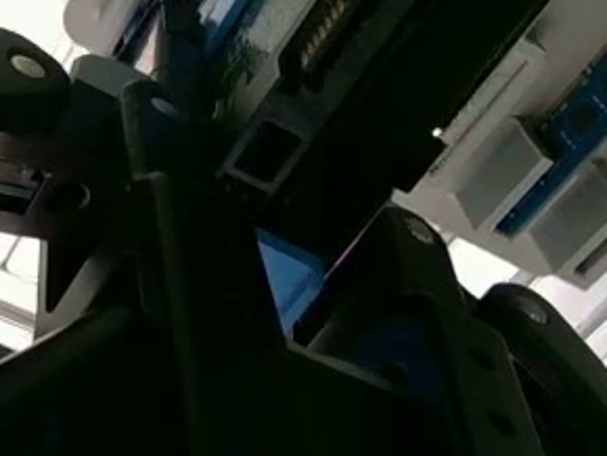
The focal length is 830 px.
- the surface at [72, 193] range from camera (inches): 4.3
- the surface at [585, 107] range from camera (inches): 11.0
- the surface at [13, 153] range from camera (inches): 4.0
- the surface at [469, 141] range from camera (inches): 11.2
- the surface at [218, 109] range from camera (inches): 4.8
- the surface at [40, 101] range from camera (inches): 4.0
